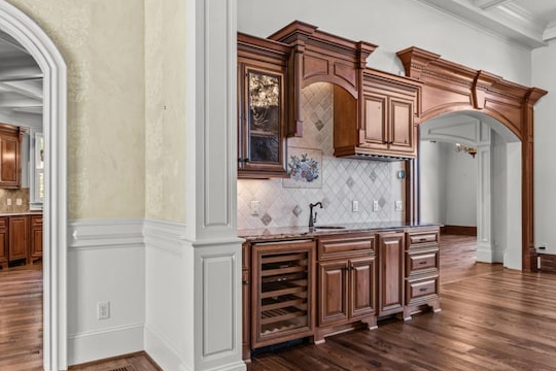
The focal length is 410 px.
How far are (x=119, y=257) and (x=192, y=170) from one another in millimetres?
1133

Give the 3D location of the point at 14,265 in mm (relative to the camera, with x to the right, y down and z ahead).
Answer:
(-4872, 1477, 7297)

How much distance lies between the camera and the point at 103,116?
2.91 metres

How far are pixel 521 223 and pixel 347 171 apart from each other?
3.96 metres

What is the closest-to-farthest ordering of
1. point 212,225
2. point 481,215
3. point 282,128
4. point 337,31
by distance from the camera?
1. point 212,225
2. point 282,128
3. point 337,31
4. point 481,215

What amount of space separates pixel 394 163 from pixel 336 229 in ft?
5.39

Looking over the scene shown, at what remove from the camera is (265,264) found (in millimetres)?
3049

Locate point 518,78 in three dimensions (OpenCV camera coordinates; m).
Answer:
(3.83, -1.70, 6.70)

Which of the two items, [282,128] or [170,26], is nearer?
[170,26]

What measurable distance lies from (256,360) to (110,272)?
4.09ft

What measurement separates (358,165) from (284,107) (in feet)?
4.67

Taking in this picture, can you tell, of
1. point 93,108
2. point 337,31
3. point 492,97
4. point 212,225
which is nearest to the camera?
point 212,225

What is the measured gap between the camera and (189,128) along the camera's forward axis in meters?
2.32

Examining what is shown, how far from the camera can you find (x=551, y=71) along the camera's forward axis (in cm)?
678

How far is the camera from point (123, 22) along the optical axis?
3020 millimetres

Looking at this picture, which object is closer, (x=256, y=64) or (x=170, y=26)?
(x=170, y=26)

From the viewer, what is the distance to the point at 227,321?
2366 millimetres

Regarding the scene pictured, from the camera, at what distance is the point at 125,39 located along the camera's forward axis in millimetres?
3024

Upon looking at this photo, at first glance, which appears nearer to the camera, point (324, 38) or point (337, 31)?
point (324, 38)

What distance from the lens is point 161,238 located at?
275 cm

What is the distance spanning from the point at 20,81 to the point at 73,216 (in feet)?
15.6

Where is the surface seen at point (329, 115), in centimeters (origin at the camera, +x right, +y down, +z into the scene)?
(54, -72, 430)

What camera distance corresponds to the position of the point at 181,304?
2.45 m
